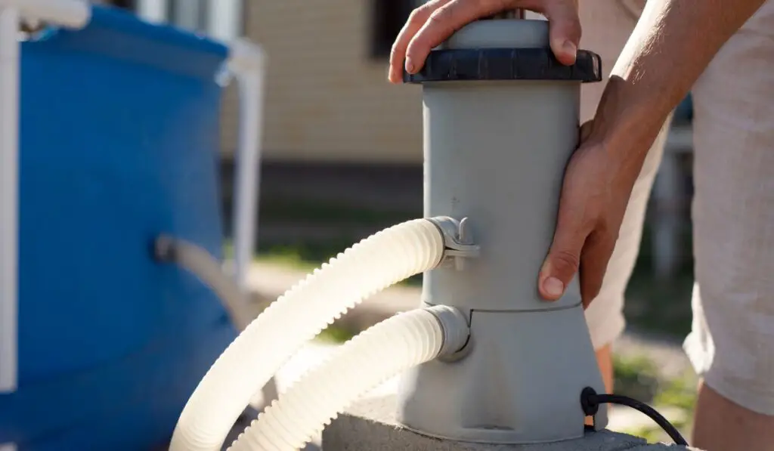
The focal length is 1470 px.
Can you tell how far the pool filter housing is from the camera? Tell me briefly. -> The camera depth at the pool filter housing is 4.3ft.
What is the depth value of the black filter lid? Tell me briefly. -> The black filter lid sits 4.2ft from the camera.
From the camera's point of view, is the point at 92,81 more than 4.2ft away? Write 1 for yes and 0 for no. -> 1
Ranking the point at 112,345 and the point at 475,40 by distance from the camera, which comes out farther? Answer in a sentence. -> Looking at the point at 112,345 and the point at 475,40, the one further back is the point at 112,345.
